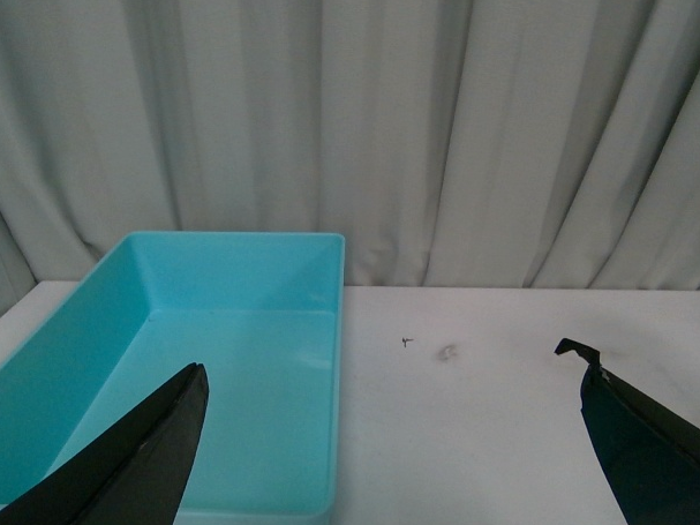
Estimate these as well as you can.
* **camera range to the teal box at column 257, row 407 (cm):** 42.0
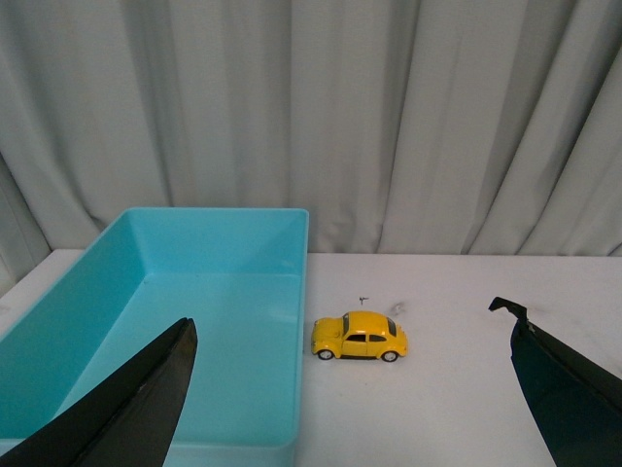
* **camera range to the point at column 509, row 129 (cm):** 49.2
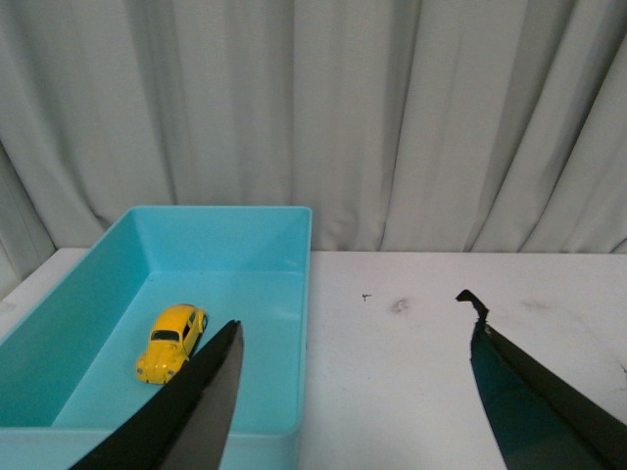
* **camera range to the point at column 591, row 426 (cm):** 6.6
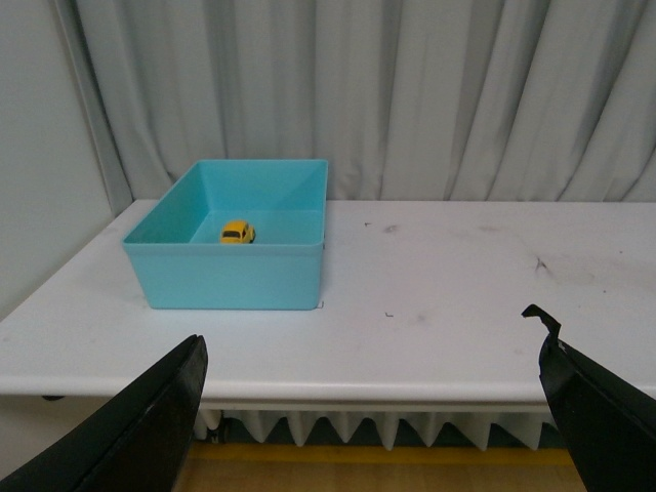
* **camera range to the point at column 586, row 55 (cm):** 62.5
